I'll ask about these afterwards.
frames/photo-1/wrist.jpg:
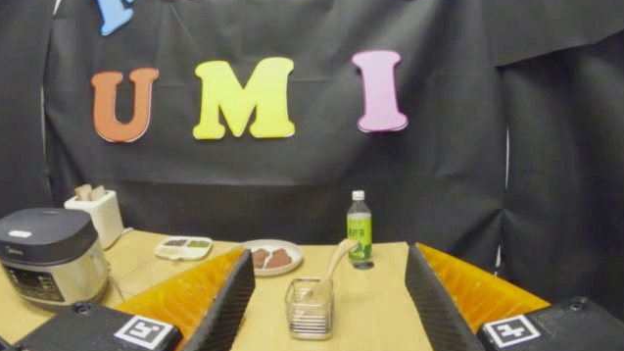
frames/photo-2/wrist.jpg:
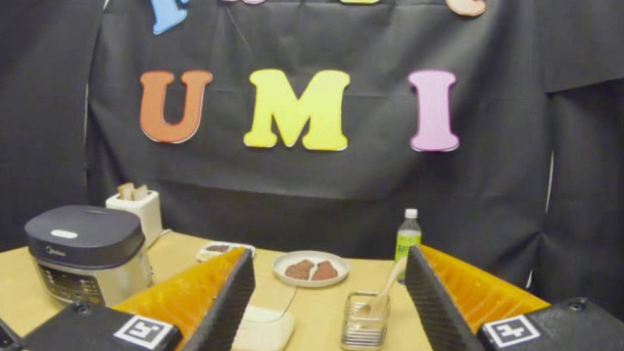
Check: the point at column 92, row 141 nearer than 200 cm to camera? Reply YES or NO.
YES
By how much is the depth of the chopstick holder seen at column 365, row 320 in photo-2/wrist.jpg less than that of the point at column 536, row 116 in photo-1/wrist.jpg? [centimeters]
29.0
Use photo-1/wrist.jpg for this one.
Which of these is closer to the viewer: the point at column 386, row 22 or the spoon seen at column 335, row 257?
spoon seen at column 335, row 257
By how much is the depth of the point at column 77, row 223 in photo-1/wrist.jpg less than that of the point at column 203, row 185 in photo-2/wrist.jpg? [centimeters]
58.3
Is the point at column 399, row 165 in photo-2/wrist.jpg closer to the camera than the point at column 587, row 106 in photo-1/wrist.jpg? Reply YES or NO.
NO
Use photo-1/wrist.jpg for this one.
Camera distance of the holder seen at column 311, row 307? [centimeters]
48.7
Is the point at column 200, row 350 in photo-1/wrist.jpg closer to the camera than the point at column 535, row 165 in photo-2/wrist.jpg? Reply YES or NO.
YES
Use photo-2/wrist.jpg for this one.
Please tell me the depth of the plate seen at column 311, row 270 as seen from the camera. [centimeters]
82.9
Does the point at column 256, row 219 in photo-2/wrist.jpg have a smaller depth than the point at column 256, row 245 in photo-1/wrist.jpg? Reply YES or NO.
NO
